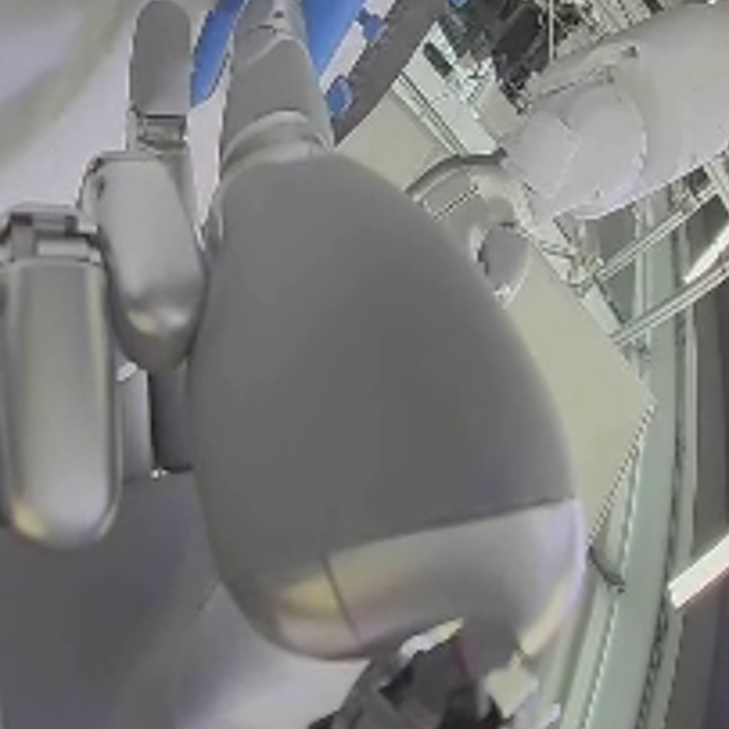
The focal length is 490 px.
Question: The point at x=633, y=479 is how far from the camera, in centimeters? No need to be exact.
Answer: 222 cm.

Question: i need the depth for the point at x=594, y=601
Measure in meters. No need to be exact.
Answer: 2.03 m.

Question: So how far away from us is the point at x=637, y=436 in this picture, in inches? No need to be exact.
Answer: 54 in.

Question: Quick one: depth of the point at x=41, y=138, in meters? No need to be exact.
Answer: 0.10 m.

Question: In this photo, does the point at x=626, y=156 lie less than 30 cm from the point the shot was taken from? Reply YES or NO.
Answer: NO.

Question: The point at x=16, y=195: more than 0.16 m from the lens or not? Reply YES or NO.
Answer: NO.

